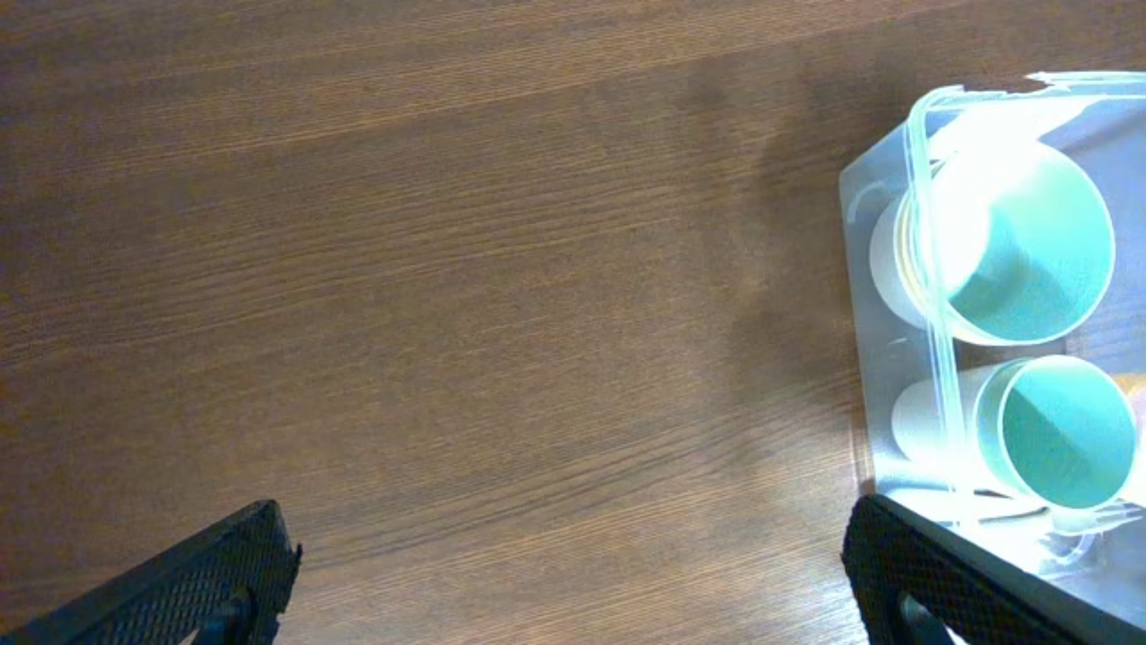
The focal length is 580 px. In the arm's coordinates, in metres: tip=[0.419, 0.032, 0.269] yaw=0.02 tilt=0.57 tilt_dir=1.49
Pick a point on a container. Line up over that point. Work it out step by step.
Container: at (1080, 117)
Going straight down, the gripper lands at: (545, 425)
Offset right in the image ≈ 0.312 m
Offset up in the image ≈ 0.186 m
Image right, in the arm's axes = (cos(yaw), sin(yaw)) = (cos(0.02), sin(0.02)) = (1.000, 0.020)
Image up, in the arm's axes = (-sin(yaw), cos(yaw)) = (-0.020, 1.000)
Move = offset right × image right + offset up × image up = 0.312 × (1.000, 0.020) + 0.186 × (-0.020, 1.000) = (0.308, 0.192) m
New position = tip + move = (0.419, 0.032) + (0.308, 0.192) = (0.727, 0.224) m
Length of the move = √(0.308² + 0.192²) = 0.363 m
Lined up before moving (within 0.02 m)? 0.363 ≥ 0.02, so no
